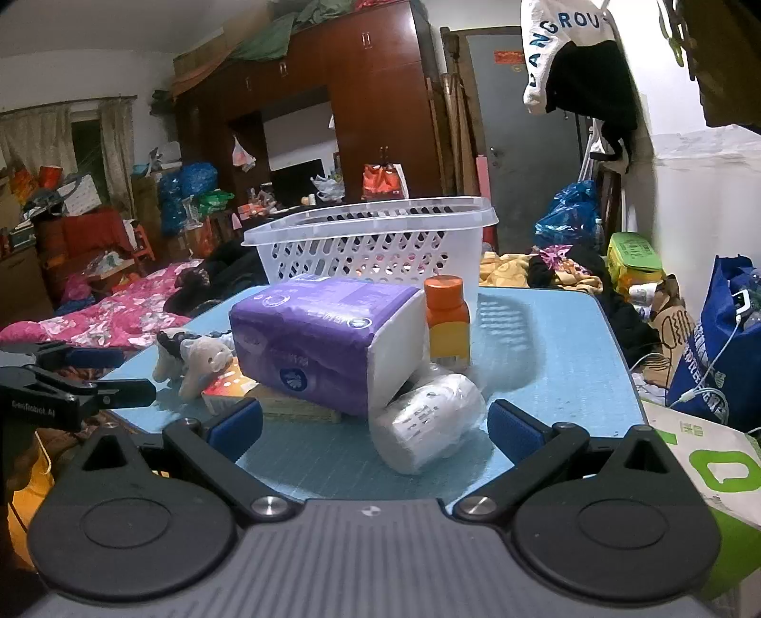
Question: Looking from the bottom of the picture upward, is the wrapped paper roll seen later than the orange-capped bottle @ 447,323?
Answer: no

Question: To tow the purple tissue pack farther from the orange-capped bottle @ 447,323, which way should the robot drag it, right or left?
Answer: left

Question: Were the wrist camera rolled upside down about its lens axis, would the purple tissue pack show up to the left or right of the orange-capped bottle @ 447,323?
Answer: right

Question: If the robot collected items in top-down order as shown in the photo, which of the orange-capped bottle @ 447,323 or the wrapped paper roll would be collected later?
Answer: the wrapped paper roll

